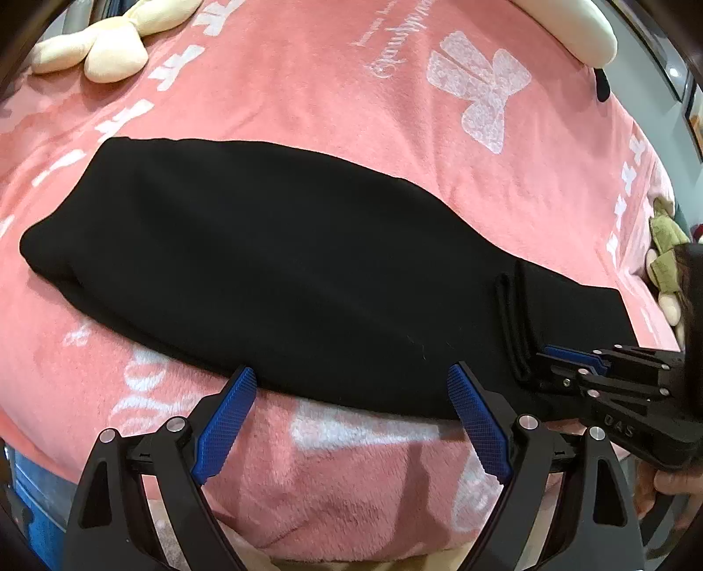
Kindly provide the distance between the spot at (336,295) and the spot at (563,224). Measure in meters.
0.543

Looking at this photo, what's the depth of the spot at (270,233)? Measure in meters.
0.150

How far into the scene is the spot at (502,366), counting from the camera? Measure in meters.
0.156

